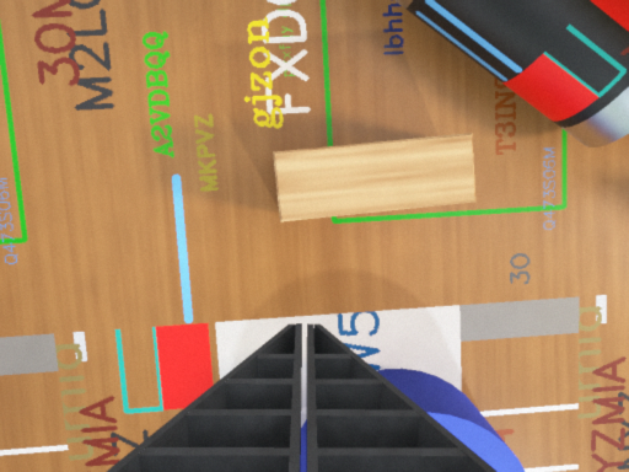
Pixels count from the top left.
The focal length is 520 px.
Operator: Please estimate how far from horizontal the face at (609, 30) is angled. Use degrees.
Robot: Roughly 2 deg
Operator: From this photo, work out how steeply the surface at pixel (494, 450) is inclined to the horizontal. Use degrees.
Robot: Roughly 0 deg
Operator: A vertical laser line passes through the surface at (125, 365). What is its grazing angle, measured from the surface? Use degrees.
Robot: Roughly 90 deg
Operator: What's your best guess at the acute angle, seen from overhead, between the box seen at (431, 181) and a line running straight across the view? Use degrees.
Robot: Roughly 6 deg
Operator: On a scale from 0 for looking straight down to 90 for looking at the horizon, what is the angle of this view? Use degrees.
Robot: Roughly 8 deg
